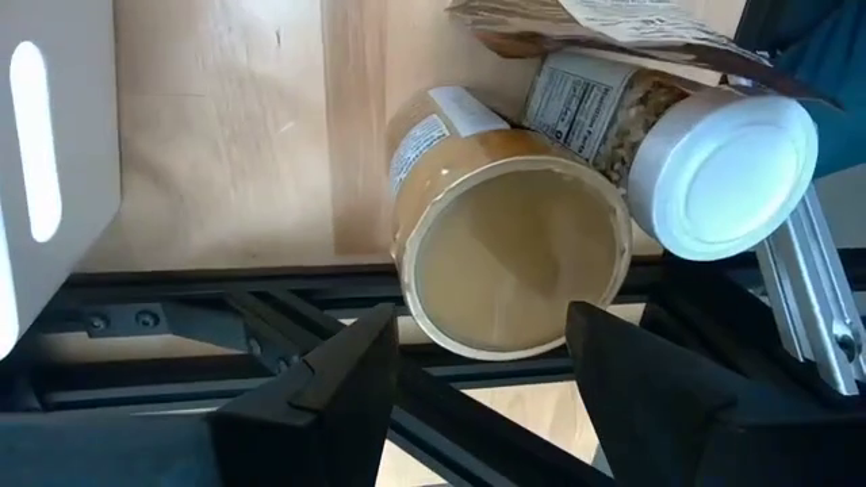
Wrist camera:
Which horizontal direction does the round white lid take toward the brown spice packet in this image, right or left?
left
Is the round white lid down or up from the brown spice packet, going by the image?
down
